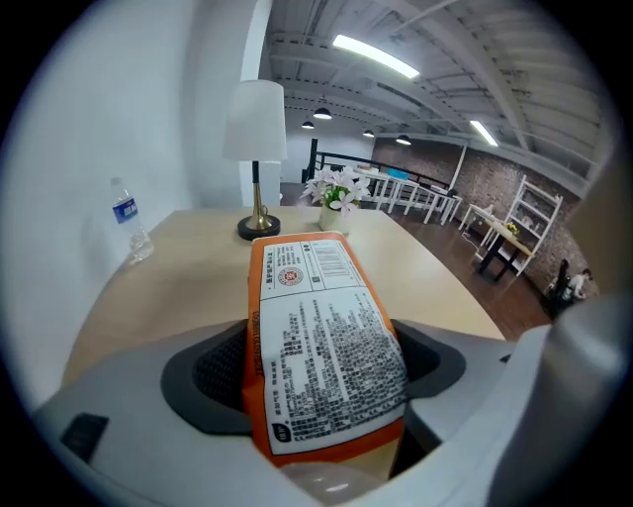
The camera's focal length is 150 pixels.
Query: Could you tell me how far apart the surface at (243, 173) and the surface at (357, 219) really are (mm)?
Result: 775 millimetres
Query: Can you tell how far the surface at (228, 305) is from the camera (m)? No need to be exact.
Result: 0.24 metres
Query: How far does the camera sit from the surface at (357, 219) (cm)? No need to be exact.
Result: 60 centimetres
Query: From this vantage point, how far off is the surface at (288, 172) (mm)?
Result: 5305 millimetres
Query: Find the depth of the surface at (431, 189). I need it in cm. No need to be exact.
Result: 278 centimetres
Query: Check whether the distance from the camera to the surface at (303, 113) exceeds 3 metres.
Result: yes
